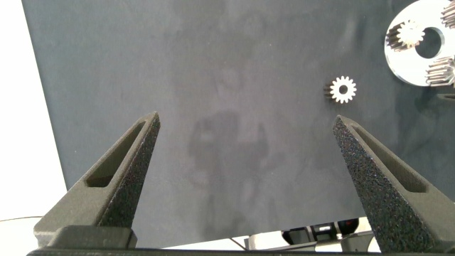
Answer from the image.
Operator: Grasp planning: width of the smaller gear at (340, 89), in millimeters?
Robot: About 43 millimetres.
